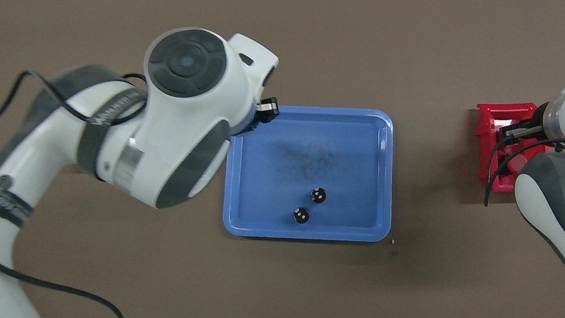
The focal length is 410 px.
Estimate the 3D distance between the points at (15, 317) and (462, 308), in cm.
74.6
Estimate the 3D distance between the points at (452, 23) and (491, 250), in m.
0.49
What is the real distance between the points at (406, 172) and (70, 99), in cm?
63.9
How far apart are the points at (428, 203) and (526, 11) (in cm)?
46.8
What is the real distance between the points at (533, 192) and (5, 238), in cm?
54.5
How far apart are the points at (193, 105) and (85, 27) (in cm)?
69.7
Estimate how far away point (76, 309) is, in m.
0.81
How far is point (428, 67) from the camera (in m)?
0.88
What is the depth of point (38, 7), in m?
0.89
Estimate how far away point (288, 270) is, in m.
0.83
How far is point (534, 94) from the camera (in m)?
0.87
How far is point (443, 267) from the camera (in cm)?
83.5
